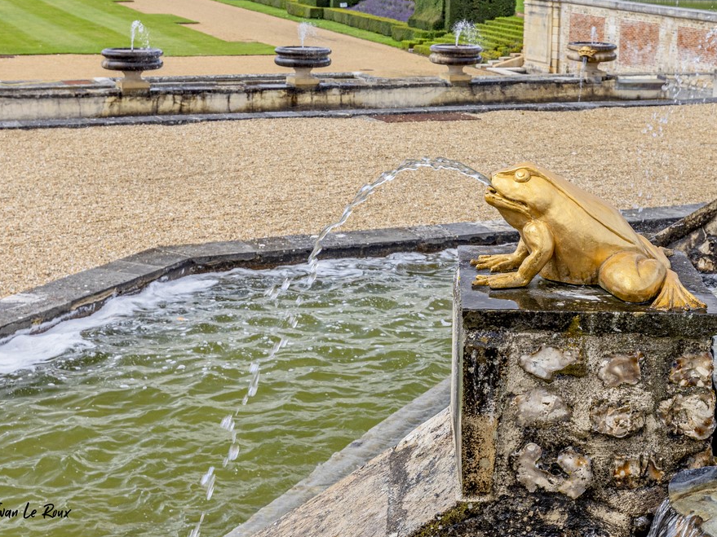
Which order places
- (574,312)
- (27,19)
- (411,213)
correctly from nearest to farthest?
(574,312) < (411,213) < (27,19)

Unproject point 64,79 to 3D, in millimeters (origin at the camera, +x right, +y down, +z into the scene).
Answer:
(-5647, -3641, 18338)

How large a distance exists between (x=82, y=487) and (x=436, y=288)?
3259 mm

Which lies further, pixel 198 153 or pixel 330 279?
pixel 198 153

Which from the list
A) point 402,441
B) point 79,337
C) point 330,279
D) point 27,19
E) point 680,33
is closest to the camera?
point 402,441

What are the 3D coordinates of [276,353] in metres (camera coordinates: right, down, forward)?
(-0.50, 0.52, 5.83)

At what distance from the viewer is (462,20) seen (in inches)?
1064

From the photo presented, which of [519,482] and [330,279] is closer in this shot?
[519,482]

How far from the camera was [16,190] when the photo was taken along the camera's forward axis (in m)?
9.36

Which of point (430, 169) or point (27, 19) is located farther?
point (27, 19)

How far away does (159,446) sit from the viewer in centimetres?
474

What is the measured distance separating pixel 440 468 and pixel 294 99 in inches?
475

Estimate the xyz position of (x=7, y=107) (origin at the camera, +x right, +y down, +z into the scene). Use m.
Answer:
(-4.87, -2.25, 13.27)

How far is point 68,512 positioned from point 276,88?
36.0 feet

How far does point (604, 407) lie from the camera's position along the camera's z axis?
281cm

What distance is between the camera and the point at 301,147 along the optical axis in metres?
11.5

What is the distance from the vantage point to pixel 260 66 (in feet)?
68.0

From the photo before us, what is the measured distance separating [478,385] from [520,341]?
0.60 ft

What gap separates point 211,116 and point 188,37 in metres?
13.0

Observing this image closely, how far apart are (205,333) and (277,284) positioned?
102cm

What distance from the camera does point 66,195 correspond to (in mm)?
9172

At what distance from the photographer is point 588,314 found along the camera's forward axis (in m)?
2.75

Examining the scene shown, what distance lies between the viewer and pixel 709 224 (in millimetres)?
4324
